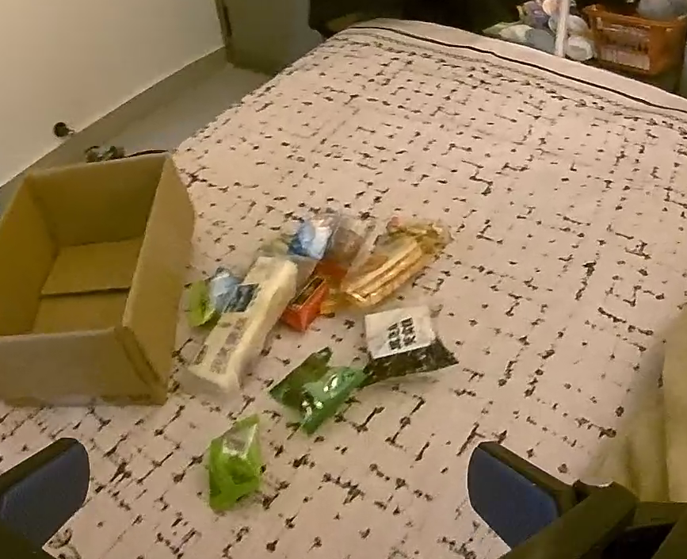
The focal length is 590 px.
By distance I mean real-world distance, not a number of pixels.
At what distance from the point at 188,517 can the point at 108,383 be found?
0.11 metres

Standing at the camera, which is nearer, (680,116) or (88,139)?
(680,116)

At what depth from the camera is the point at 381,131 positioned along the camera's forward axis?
0.63 m

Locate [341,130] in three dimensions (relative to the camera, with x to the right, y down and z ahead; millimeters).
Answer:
(-1, -164, 642)

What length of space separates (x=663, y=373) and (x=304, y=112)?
49.4 centimetres

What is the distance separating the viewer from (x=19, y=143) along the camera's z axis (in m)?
1.34

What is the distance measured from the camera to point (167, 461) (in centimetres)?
37.9

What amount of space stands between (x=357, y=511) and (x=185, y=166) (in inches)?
16.65

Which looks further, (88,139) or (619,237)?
(88,139)

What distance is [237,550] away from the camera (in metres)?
0.33

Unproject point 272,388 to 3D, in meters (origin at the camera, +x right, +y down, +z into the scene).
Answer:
(-0.049, 0.076, 0.408)

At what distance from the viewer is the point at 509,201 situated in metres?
0.54

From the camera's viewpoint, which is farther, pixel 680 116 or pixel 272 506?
pixel 680 116

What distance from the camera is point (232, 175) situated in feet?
1.99

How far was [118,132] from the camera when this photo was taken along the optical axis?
1565mm

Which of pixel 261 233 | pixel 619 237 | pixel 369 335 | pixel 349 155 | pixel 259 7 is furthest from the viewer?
pixel 259 7

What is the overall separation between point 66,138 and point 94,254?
43.23 inches

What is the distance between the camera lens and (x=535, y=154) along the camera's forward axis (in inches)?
22.93

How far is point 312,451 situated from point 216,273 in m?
0.18

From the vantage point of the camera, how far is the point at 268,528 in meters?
0.34

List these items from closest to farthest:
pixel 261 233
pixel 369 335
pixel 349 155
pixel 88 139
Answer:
pixel 369 335 < pixel 261 233 < pixel 349 155 < pixel 88 139

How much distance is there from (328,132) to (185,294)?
0.26 m

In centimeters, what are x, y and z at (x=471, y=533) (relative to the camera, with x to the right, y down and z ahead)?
(7.7, 14.6, 31.7)
